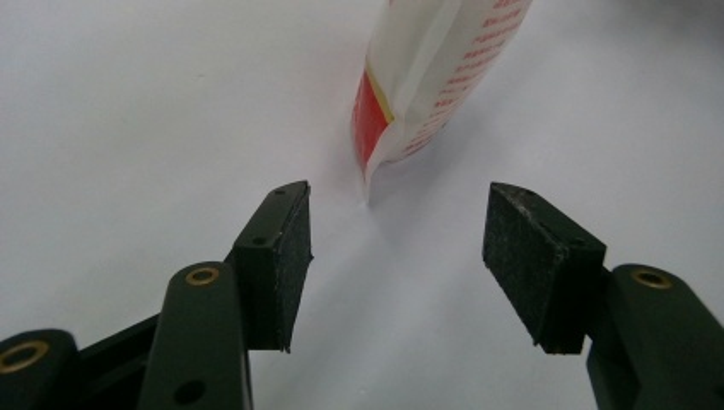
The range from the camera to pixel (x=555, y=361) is 18 centimeters.
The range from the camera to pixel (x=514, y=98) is 24 centimeters.
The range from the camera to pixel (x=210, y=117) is 19 centimeters.
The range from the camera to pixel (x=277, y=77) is 21 centimeters.
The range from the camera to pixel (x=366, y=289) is 17 centimeters.
